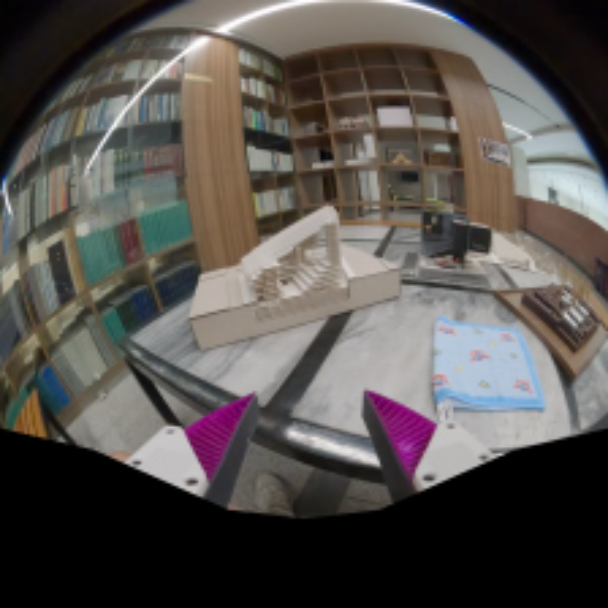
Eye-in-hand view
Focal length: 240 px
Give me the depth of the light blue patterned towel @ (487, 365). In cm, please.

34.0

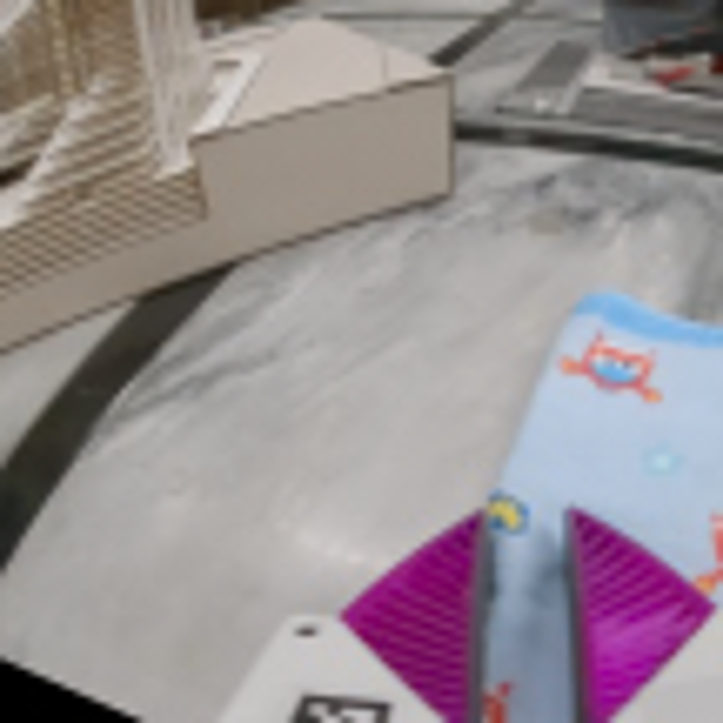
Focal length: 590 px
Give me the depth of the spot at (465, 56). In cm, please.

68.7

